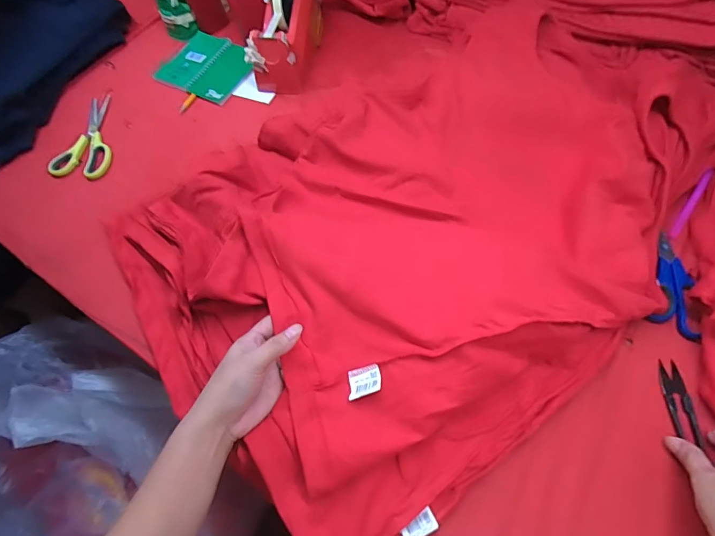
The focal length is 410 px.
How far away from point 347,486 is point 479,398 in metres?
0.149

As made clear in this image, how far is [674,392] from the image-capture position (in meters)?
0.412

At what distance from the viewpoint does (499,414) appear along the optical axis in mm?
405

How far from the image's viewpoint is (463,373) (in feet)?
1.266

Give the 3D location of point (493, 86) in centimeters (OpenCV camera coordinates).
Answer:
(18.2, -24.1, 54.8)

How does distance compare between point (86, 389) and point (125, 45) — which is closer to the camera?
point (86, 389)

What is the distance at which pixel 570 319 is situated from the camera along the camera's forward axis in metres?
0.390

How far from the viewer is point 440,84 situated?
0.563 m

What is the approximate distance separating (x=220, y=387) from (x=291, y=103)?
48.2 cm

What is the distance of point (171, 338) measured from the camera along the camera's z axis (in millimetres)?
497

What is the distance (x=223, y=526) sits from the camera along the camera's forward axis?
602mm

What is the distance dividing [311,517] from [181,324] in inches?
10.16

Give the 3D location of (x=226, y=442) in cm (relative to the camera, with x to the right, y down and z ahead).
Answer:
(-11.6, 15.6, 37.1)

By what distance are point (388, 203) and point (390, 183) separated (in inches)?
1.22

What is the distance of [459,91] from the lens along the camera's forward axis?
1.825 feet

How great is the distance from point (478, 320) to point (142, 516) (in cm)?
31.9

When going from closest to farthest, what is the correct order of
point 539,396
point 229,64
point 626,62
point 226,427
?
point 226,427 → point 539,396 → point 626,62 → point 229,64

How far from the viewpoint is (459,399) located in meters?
0.388

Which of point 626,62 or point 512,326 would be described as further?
point 626,62

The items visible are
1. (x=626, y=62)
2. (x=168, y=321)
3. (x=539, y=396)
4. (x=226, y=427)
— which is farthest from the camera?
(x=626, y=62)

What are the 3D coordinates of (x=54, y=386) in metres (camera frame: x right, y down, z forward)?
(-0.504, 0.197, 0.701)

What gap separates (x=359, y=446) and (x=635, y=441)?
26.6 centimetres

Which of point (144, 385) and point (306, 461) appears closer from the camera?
point (306, 461)
